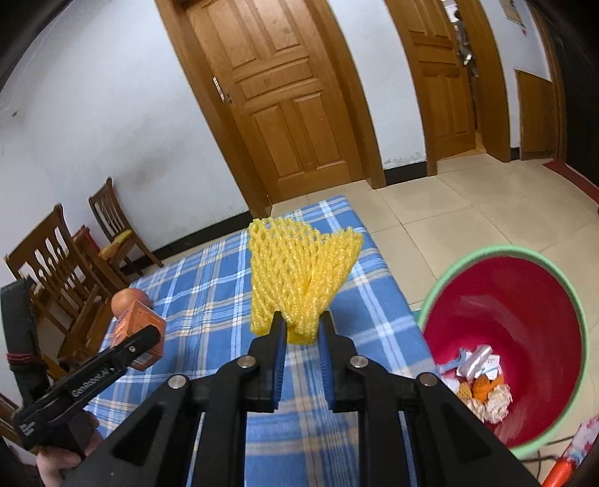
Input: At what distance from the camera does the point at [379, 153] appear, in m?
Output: 1.337 meters
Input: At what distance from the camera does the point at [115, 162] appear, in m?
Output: 1.219 meters
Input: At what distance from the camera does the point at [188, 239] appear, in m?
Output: 1.737 meters
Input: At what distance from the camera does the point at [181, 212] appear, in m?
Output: 1.576 meters
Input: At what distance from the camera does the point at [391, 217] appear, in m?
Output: 1.220 meters
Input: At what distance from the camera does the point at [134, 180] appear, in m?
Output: 1.345 meters
